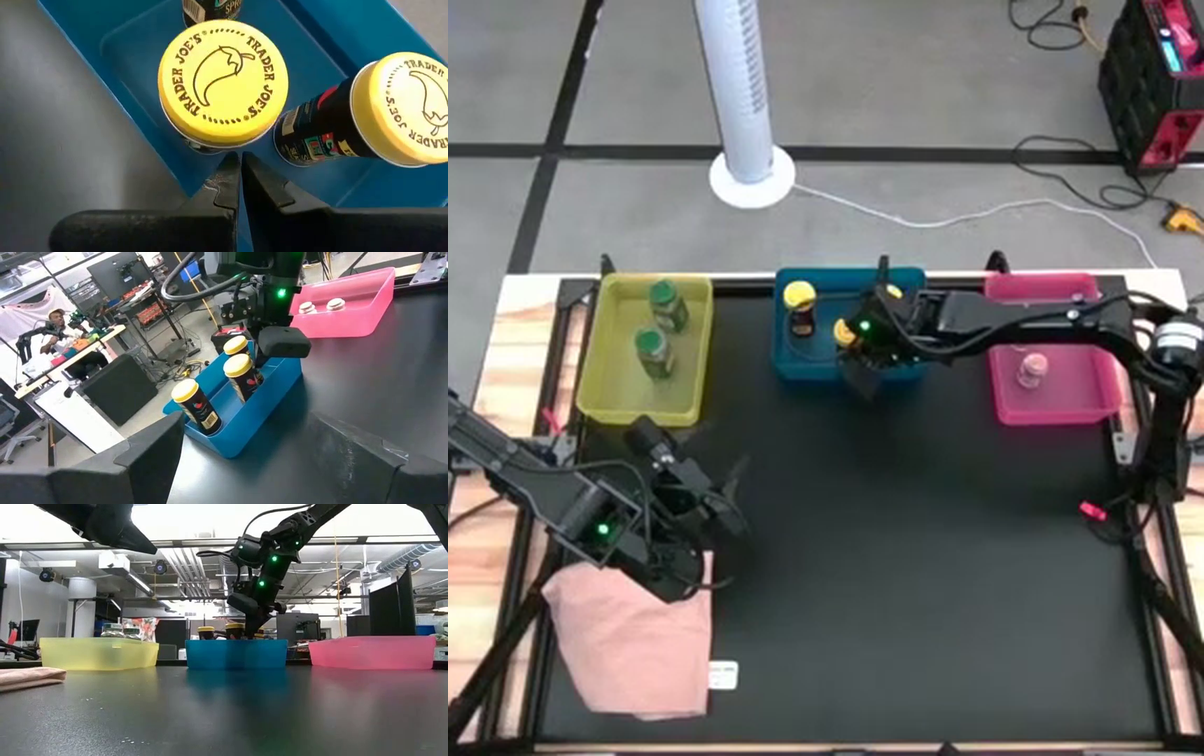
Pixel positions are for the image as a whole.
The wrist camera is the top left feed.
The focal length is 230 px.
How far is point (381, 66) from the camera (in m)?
0.093
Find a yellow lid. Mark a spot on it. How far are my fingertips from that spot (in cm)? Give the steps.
Where the fingertips would meet: pixel (245, 164), depth ≈ 10.9 cm
Yellow lid: pixel (223, 136), depth ≈ 7.9 cm
Forward = object depth − fingertip depth = 7.9 − 10.9 = -3.0 cm
Right of the fingertips ≈ -1.0 cm
Down from the fingertips ≈ -1.5 cm
Total distance = √(forward² + right² + down²) = √((-3.0)² + (-1.0)² + (-1.5)²) = 3.5 cm
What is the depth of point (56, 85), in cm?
18.1
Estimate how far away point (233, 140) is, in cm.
8.1
